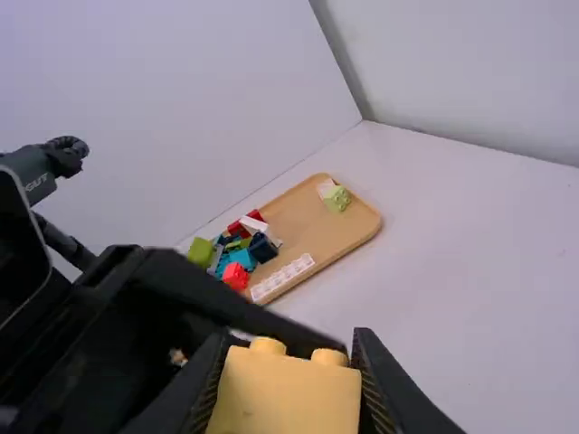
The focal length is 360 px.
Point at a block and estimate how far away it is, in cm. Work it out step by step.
Position in the image: (200, 253)
Endpoints: (189, 248), (211, 255)
Apparent size = √((211 - 189)² + (255 - 248)²) = 23 px
Physical size ≈ 3.7 cm
Distance from the camera = focal length × physical size / apparent size = 360 × 3.7 / 23 = 57.9 cm
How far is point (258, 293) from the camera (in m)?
0.47
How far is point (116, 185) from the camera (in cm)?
72.5
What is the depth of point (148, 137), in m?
0.71
